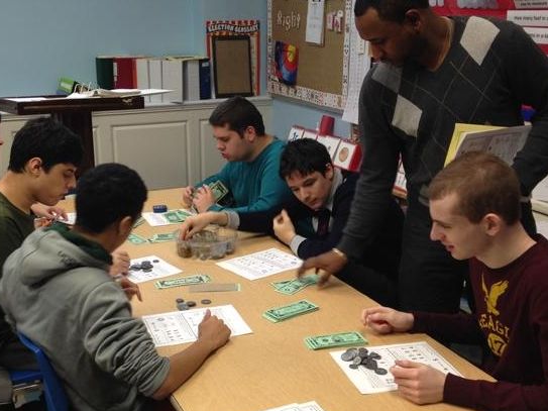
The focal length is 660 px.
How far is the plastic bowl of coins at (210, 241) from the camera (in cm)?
237.3
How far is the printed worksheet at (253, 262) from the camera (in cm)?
228.1
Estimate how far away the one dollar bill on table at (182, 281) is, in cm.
210.5
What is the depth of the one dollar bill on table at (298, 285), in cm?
207.2
